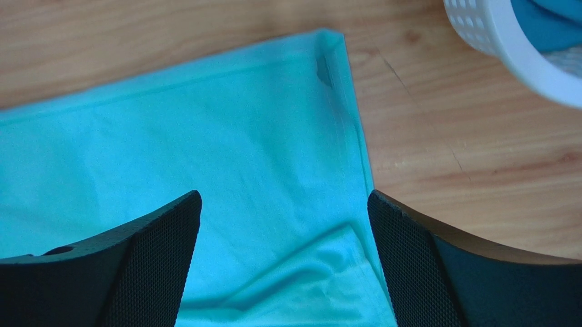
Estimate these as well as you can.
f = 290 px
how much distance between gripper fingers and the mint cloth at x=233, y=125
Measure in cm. I'd put it at 9.7 cm.
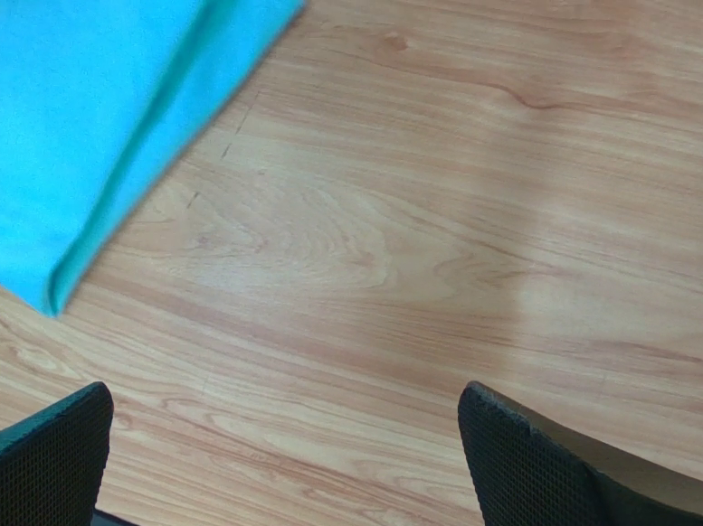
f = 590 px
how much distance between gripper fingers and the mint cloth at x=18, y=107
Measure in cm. I'd put it at 21.9 cm.
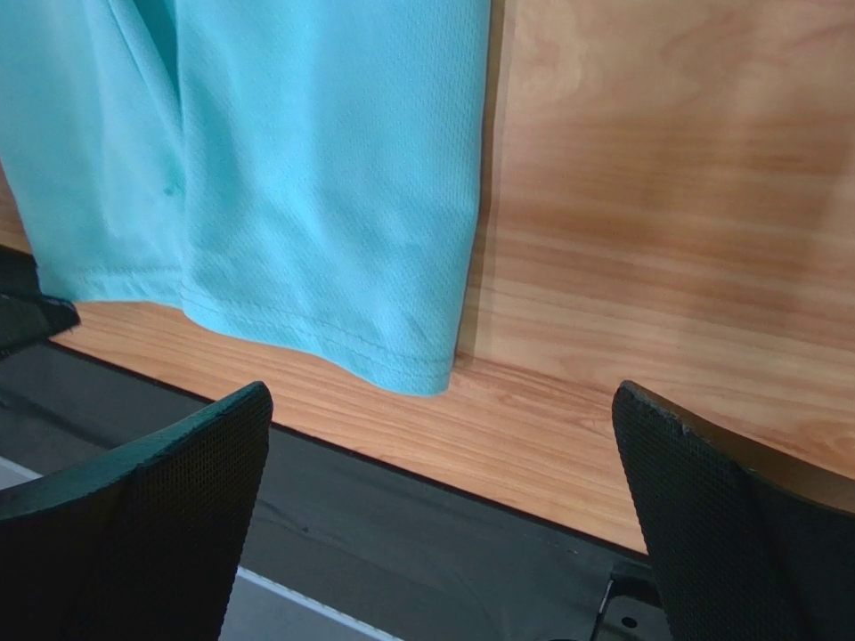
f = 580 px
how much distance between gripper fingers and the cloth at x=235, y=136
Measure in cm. I'd put it at 11.7 cm.
